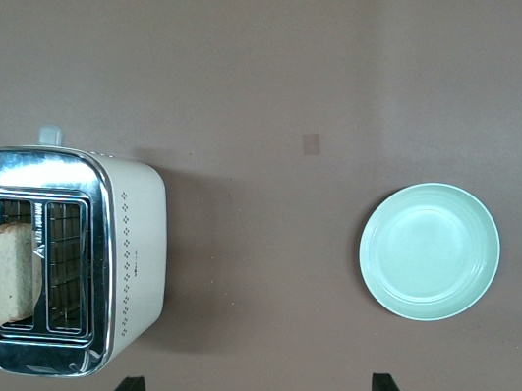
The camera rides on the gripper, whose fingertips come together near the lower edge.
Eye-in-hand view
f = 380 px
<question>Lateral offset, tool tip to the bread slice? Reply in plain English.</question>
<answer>The left-right offset of the bread slice with respect to the end effector is 0.277 m left.</answer>
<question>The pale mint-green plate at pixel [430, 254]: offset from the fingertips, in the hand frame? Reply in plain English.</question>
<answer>The move that takes the tool tip to the pale mint-green plate, in its own frame, is 0.221 m right, 0.006 m up and 0.392 m forward.</answer>
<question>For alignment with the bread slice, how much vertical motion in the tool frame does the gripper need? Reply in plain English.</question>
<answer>From the hand camera's perspective, the bread slice is offset from the gripper centerline by 0.003 m up.</answer>
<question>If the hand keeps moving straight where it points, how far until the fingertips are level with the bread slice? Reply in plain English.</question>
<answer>The along-axis distance from the fingertips to the bread slice works out to 0.221 m.</answer>
